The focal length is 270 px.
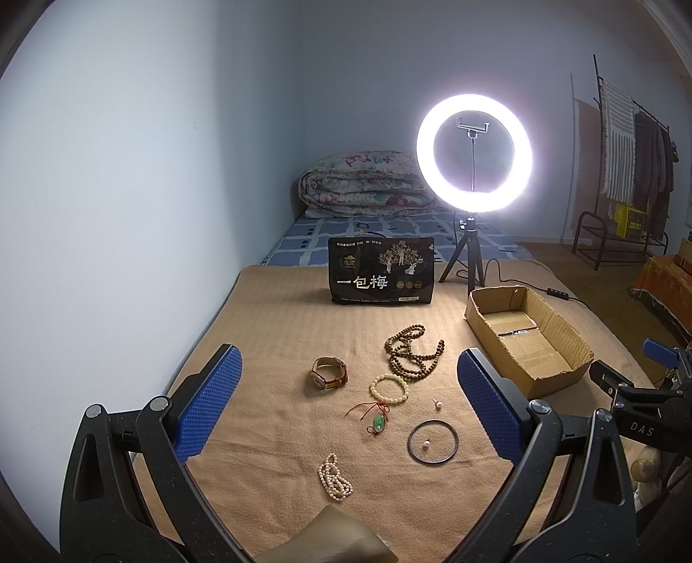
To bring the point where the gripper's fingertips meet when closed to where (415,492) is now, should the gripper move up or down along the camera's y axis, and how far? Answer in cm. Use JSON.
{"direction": "down", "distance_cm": 22.6}

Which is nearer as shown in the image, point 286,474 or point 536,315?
point 286,474

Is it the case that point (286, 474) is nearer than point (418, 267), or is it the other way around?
point (286, 474)

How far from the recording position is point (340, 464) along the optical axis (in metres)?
0.278

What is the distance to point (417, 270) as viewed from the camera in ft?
1.891

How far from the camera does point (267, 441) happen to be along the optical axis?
30.4 cm

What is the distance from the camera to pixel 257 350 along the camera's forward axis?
0.470 m

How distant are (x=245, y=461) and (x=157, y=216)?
42.0 centimetres

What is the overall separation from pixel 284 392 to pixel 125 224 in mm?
368

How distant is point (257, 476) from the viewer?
254mm

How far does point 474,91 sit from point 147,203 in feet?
6.365

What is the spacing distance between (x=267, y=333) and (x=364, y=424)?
0.279 m

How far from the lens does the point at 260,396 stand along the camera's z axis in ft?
1.232

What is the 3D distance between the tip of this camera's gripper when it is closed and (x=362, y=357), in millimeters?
345

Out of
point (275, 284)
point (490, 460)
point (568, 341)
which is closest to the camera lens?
point (490, 460)

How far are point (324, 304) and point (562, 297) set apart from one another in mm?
643

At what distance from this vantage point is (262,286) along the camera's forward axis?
0.692 m

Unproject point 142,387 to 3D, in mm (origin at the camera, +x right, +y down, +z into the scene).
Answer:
(-337, 188, 315)

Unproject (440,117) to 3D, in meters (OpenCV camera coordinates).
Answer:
(0.186, -0.309, 0.442)

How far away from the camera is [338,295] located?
60.2cm

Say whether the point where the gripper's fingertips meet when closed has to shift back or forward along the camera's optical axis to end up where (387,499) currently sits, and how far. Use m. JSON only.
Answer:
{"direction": "forward", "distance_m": 0.097}

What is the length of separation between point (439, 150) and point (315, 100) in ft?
4.175

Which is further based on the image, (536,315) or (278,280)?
(278,280)

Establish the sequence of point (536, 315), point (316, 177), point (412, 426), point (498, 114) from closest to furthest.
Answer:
point (412, 426) < point (498, 114) < point (536, 315) < point (316, 177)

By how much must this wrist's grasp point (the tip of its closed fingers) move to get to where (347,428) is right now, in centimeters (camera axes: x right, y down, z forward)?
(0.1, 18.0, 19.5)

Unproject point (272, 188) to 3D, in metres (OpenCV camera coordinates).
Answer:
(-0.297, -0.340, 0.997)

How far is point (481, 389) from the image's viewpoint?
3.27 inches
